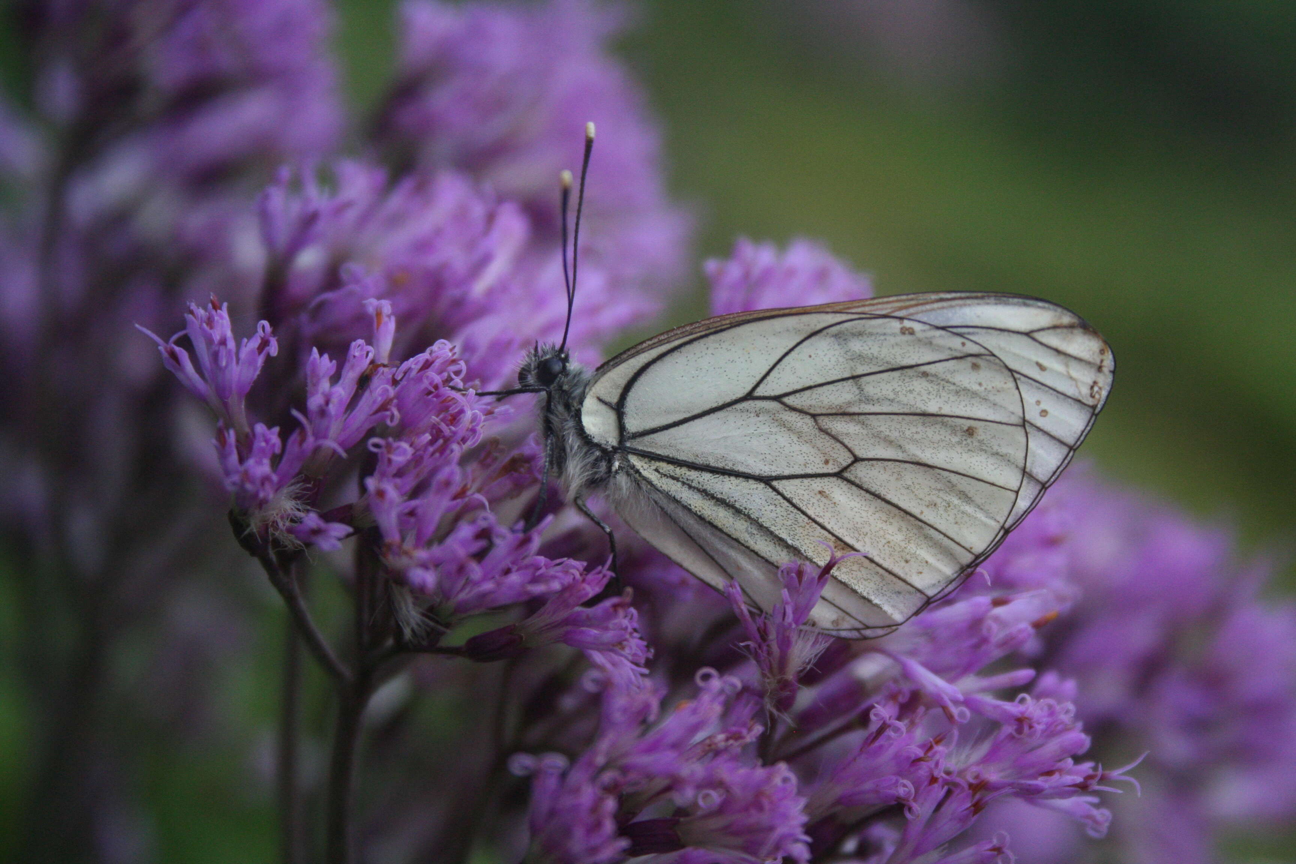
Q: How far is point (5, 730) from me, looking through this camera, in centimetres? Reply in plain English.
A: The distance from the camera to point (5, 730) is 13.4 cm.
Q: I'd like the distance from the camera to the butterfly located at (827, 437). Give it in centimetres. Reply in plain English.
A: The depth of the butterfly located at (827, 437) is 9.2 cm.
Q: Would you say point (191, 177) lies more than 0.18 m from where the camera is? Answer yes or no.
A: no
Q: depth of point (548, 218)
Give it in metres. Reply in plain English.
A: In camera coordinates, point (548, 218) has a depth of 0.128 m.
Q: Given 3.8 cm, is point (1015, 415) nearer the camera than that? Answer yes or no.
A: no
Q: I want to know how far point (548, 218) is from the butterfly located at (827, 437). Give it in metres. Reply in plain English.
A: The distance from point (548, 218) to the butterfly located at (827, 437) is 0.045 m.
